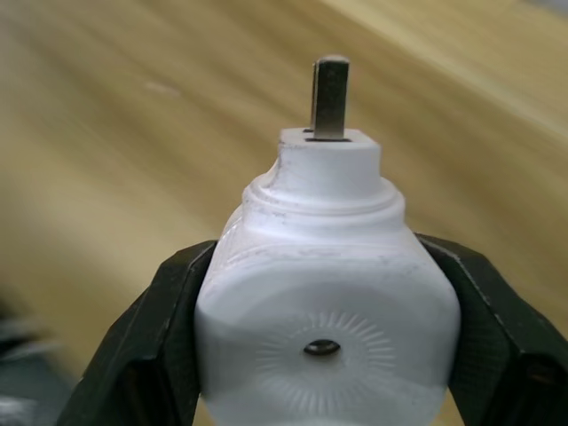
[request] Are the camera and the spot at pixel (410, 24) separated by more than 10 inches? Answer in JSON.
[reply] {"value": false}
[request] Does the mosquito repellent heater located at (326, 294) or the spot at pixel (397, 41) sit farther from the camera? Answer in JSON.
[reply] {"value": "spot at pixel (397, 41)"}
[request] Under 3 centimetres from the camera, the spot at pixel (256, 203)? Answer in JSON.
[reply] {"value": false}
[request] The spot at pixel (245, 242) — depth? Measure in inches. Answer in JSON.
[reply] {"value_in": 2.7}
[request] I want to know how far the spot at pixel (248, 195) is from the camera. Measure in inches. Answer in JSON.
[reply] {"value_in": 3.0}
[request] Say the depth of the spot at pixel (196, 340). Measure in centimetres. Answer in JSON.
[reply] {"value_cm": 7.1}
